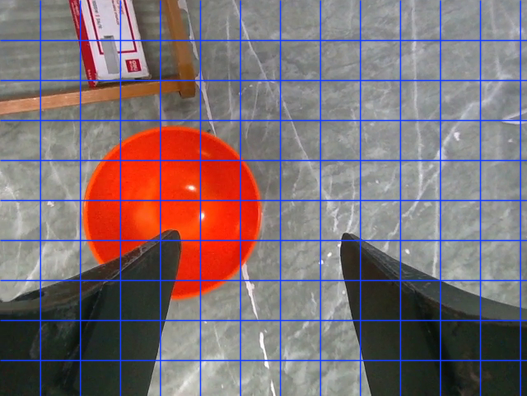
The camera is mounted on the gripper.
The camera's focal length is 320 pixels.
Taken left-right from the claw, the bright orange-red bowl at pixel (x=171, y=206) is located 0.07 m to the left.
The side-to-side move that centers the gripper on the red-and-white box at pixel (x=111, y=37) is 0.12 m to the left.
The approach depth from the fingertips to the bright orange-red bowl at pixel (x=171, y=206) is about 0.07 m.
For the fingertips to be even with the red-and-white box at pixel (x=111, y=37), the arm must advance 0.16 m.
